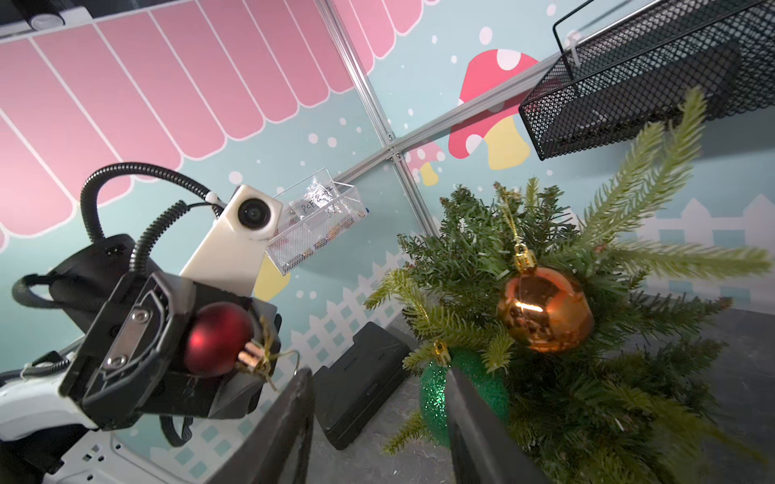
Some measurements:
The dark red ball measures 2 centimeters across.
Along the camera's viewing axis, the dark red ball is 11 centimeters out.
